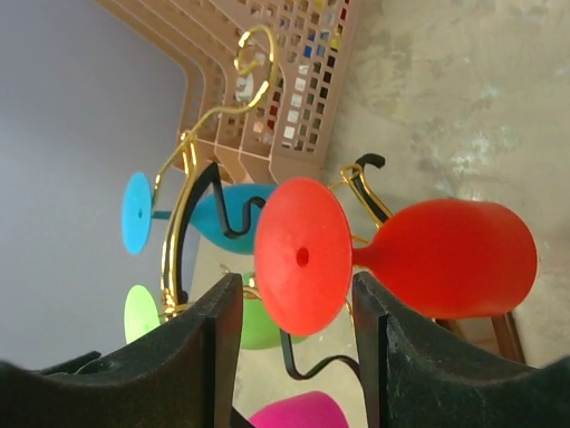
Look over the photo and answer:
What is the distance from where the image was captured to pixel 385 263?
0.810 feet

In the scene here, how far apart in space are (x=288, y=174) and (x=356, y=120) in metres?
0.114

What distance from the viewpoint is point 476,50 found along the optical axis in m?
0.442

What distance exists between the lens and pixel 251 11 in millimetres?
514

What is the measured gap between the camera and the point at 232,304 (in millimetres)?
122

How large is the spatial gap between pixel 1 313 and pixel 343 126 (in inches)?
26.44

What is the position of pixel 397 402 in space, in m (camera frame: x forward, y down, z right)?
(0.079, 0.035, 0.021)

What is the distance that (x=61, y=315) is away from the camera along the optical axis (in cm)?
83.2

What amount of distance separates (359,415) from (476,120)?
0.363 meters

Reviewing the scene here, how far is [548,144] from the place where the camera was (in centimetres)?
37.7

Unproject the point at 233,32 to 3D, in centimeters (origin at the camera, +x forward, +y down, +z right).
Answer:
(58.2, -23.6, -6.7)

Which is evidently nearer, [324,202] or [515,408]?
[515,408]

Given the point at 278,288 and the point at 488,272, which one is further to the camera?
the point at 488,272

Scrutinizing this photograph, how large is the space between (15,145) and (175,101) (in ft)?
0.942

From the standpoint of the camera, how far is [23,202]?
0.758m

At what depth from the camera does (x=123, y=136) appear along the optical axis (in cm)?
82.5

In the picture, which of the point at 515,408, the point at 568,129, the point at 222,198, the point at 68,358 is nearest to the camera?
the point at 515,408

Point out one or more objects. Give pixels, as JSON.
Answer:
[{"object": "red wine glass", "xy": [415, 259]}]
